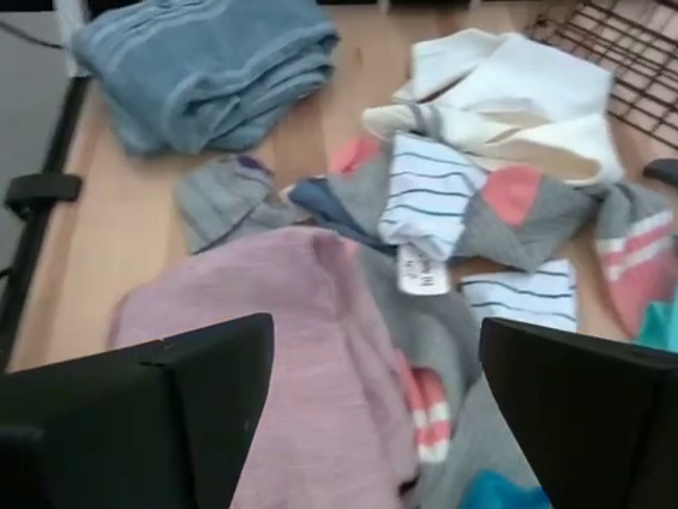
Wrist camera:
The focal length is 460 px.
The spot at pixel (x=610, y=228) vs the spot at pixel (x=240, y=297): how much deeper into the scene is the first?
a: 4.6cm b: 6.7cm c: 9.8cm d: 3.1cm
Answer:
b
For the spot at pixel (x=485, y=431) and the spot at pixel (x=497, y=266), whose distance to the camera is larger?
a: the spot at pixel (x=485, y=431) b: the spot at pixel (x=497, y=266)
Answer:
b
What's farther from the viewpoint: the spot at pixel (x=312, y=286) or the spot at pixel (x=612, y=402)?
a: the spot at pixel (x=612, y=402) b: the spot at pixel (x=312, y=286)
Answer:
b
Could you estimate how far the spot at pixel (x=577, y=320) is from the camera?
a: 34.0cm b: 19.7cm
Answer:
a
What's the length of the vector from the spot at pixel (x=485, y=431) to the spot at pixel (x=610, y=228)?
a: 39.1cm b: 18.3cm
Answer:
b
How far does the spot at pixel (x=240, y=297) sit from the spot at pixel (x=312, y=286)?
a: 7.3cm b: 4.4cm c: 2.7cm d: 1.6cm
Answer:
b
